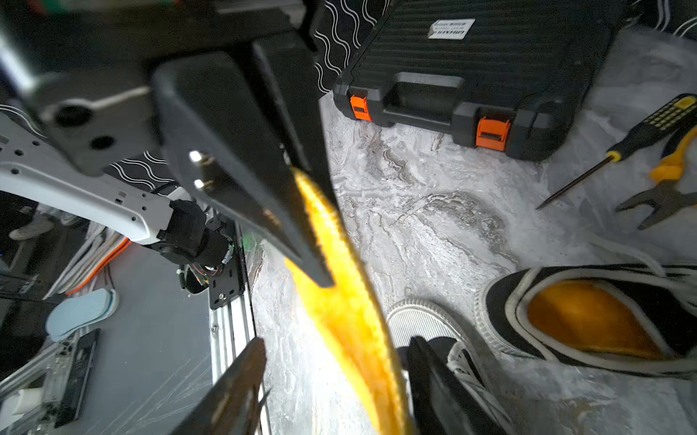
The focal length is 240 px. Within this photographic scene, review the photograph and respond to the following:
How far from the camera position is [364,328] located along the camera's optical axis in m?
0.09

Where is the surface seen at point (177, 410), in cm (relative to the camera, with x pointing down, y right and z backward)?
(30.2, -26.0, -39.7)

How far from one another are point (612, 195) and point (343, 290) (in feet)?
1.22

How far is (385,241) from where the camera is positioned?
37.1cm

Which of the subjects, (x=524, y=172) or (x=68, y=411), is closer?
(x=524, y=172)

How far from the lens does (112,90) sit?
0.217 ft

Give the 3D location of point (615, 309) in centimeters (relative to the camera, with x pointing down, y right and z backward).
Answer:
(7.9, 24.3, -21.3)

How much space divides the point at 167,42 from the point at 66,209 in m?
0.35

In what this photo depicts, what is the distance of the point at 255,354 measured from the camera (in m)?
0.08

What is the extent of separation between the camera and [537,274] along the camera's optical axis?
0.23 metres

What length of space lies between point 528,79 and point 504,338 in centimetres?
28.9

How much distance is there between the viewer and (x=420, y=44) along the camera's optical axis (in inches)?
16.34

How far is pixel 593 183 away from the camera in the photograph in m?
0.29

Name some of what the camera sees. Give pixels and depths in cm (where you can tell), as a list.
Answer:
- insole (339, 301)
- black tool case (471, 75): 34.4 cm
- screwdriver (622, 146): 28.8 cm

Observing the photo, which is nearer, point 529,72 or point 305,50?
point 305,50

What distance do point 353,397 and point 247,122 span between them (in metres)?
0.33

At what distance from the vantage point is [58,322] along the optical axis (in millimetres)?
613

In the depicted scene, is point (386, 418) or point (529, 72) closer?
point (386, 418)
